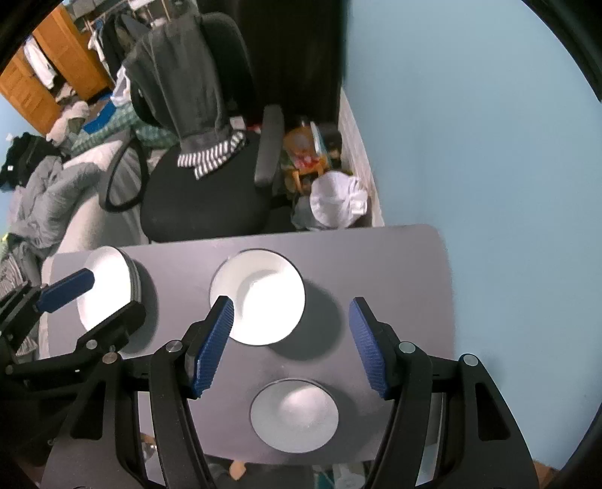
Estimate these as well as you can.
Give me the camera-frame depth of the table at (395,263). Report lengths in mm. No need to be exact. Around 312 millimeters.
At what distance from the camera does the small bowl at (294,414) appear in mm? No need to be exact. Around 260 millimeters.
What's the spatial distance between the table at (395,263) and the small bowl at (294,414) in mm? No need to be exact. Around 260 millimeters.
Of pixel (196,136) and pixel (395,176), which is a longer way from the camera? Pixel (196,136).
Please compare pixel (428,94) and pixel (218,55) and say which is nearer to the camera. Pixel (428,94).
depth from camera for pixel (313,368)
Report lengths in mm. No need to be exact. Around 284 millimeters.
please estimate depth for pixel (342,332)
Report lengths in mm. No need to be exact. Around 294 millimeters.
